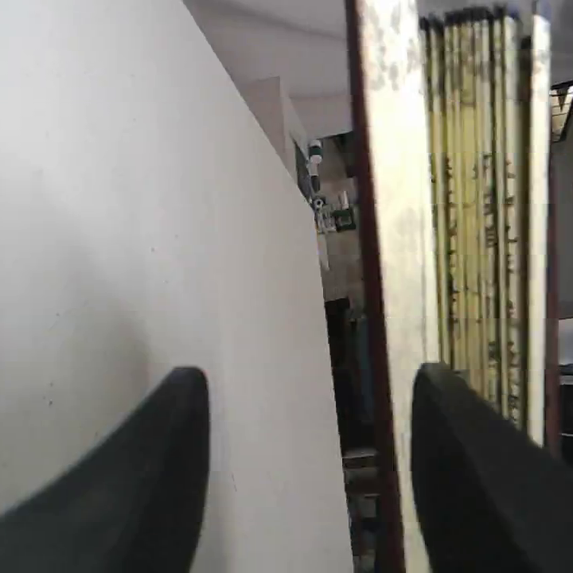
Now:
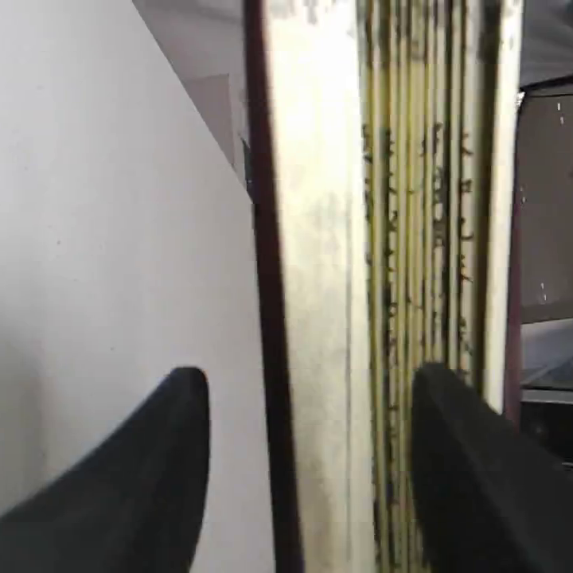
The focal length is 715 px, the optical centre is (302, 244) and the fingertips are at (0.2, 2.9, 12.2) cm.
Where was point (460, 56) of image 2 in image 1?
[501, 102]
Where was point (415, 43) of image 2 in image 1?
[466, 93]
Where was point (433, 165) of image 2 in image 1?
[483, 185]
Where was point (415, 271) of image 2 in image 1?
[472, 266]
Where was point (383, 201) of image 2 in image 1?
[445, 212]
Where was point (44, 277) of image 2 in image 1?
[149, 278]
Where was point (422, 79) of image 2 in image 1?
[473, 121]
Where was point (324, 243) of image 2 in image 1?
[406, 246]
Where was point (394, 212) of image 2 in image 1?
[454, 221]
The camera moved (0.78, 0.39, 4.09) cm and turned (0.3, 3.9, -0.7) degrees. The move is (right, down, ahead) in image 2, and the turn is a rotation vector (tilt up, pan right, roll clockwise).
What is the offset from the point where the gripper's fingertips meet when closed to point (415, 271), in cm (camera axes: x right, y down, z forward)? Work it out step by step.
In image 1: (472, 266)
Lens distortion: small
Without the rotation = (472, 266) rotated by (-0.3, -3.9, 0.7) degrees = (421, 271)
Parallax in x = 421 - 415 = 6 px, too small to triangulate
Depth by eye ≈ 13.5 cm
Right of the camera = (x - centre x) * depth / focal length = (415 - 302) * 13.5 / 715 = 2.1 cm
Down from the camera = (y - centre y) * depth / focal length = (271 - 244) * 13.5 / 715 = 0.5 cm
Offset = (right, down, depth) - fingertips = (2.1, 0.5, 13.5) - (0.2, 2.9, 12.2) = (1.9, -2.4, 1.3) cm
Is that point where the fingertips would close? no
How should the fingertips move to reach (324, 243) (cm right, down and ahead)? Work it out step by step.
In image 1: (406, 246)
Lens distortion: small
Without the rotation = (406, 246) rotated by (-0.3, -3.9, 0.7) degrees = (357, 251)
Parallax in x = 357 - 324 = 33 px
Pixels from centre = 357 - 302 = 55 px
Depth = (focal length * move right - pixels from centre * move ahead) / parallax = (715 * 0.78 - 55 * 4.09) / 33 = (557.7 - 224.95) / 33 = 332.75 / 33 = 10.1 cm
Right of the camera = (x - centre x) * depth / focal length = (324 - 302) * 10.1 / 715 = 0.3 cm
Down from the camera = (y - centre y) * depth / focal length = (243 - 244) * 10.1 / 715 = 0.0 cm
Offset = (right, down, depth) - fingertips = (0.3, 0.0, 10.1) - (0.2, 2.9, 12.2) = (0.1, -2.9, -2.1) cm
Is that point where the fingertips would close? no
